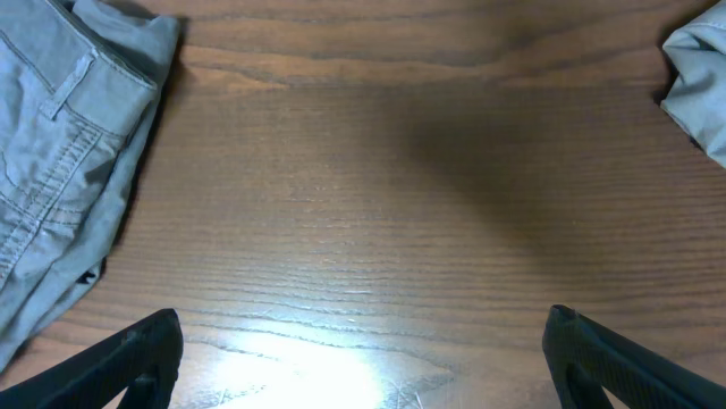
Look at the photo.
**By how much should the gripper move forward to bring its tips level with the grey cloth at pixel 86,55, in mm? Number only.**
167

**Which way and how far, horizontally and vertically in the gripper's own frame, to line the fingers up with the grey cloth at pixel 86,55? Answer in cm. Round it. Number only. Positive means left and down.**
[+17, -6]

